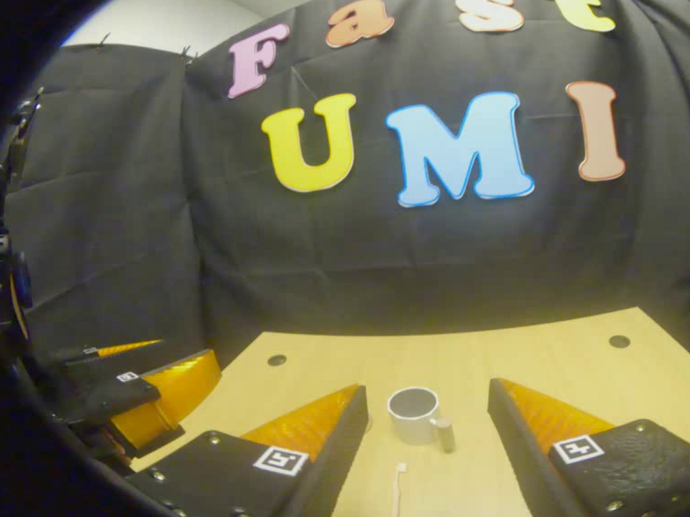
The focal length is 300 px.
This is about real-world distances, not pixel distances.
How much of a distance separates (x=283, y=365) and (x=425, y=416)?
469 mm

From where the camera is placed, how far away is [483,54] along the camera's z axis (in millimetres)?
562

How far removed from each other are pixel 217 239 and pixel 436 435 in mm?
1041

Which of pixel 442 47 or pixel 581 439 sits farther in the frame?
pixel 442 47

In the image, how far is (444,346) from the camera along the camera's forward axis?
2.186ft

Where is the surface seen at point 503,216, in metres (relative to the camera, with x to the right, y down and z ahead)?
(0.409, -0.126, 0.669)

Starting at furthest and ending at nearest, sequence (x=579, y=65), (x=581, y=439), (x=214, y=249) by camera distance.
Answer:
(x=214, y=249) → (x=579, y=65) → (x=581, y=439)

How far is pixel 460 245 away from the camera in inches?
29.20

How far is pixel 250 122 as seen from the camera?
2.946 ft

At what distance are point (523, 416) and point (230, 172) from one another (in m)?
1.109

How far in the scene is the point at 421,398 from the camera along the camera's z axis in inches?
15.88

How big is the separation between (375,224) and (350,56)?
2.046 ft

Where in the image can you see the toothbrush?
[396, 487]

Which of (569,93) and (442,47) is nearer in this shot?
(569,93)

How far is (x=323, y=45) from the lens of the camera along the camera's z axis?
730 mm

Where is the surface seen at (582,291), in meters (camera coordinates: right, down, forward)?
(0.663, 0.118, 0.620)

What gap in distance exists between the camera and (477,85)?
60.1cm

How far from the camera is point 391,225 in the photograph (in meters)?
0.810

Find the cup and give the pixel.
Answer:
[414,414]
